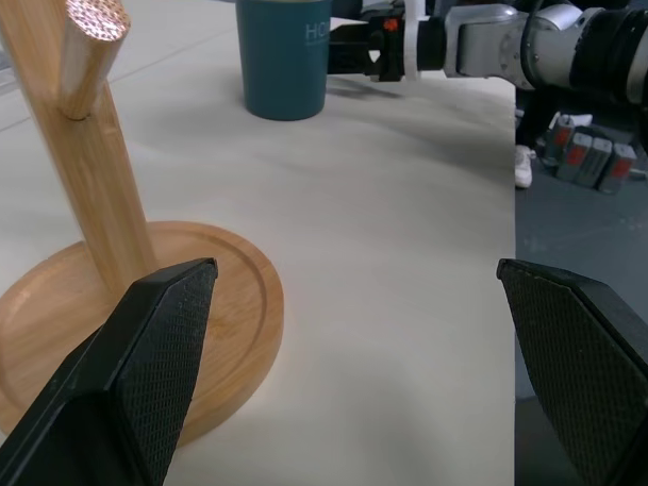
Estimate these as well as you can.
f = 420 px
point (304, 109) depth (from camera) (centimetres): 36.5
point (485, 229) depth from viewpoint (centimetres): 26.5
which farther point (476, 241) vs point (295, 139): point (295, 139)
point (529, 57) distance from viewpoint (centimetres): 33.8
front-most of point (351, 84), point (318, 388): point (318, 388)
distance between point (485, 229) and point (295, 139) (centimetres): 16.4
